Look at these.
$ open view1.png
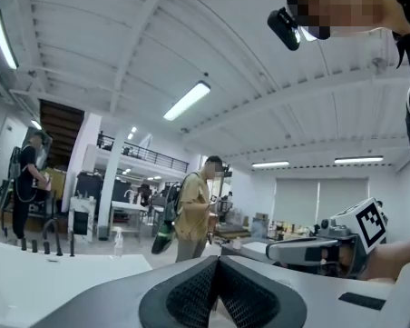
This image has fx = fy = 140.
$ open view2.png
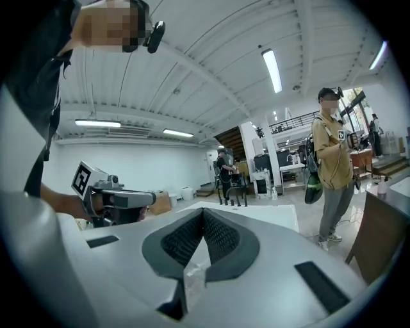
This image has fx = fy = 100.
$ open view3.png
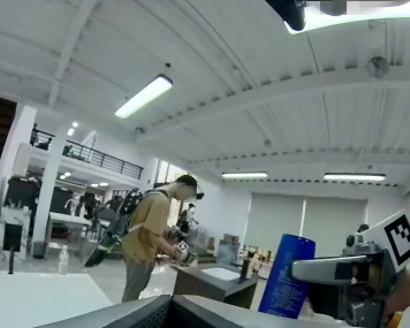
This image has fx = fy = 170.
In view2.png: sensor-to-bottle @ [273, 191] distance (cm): 94
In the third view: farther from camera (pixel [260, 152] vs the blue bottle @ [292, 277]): pixel [260, 152]
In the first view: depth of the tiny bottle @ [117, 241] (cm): 87
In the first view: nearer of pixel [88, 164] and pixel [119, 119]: pixel [119, 119]
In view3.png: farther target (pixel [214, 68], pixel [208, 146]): pixel [208, 146]
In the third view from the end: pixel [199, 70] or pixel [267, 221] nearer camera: pixel [199, 70]
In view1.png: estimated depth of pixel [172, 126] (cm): 342
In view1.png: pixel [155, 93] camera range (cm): 236
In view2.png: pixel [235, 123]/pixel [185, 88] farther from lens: pixel [235, 123]
